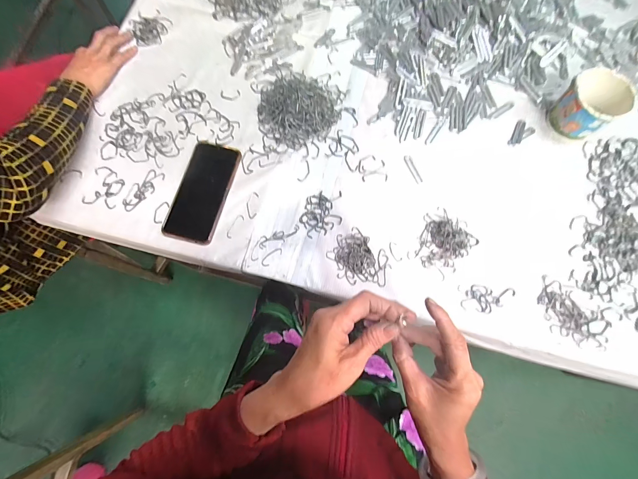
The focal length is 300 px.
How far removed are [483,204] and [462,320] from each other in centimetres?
19.2

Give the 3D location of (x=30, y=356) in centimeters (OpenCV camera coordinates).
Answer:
(-113.7, 46.0, 117.2)

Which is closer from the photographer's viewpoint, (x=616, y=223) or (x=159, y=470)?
(x=159, y=470)

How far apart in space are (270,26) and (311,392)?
634 millimetres

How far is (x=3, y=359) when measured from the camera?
3.802 feet

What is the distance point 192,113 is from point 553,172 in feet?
2.111

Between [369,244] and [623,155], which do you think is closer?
[369,244]

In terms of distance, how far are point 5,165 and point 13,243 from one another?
220 millimetres

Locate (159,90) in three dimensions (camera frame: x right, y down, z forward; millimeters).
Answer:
(-288, -268, 537)

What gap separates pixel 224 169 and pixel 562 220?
0.566 metres

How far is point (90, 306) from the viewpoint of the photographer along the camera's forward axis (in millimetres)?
1215

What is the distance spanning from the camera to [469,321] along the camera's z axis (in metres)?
0.450

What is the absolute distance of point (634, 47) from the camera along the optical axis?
1.911 feet

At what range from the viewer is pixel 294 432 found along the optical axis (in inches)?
14.15

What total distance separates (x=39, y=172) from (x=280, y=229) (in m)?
0.331

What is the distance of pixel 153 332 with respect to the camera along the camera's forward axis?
47.18 inches

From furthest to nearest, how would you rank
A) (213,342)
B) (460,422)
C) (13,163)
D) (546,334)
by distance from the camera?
(213,342), (546,334), (13,163), (460,422)

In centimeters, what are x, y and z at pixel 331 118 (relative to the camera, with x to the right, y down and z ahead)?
(2.3, -21.4, 52.5)

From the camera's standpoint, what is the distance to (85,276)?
3.977 ft

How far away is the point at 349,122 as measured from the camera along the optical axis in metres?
0.526

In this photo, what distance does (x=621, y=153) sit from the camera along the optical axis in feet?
1.725

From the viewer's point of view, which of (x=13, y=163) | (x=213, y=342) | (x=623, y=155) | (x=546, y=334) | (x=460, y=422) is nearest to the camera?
(x=460, y=422)
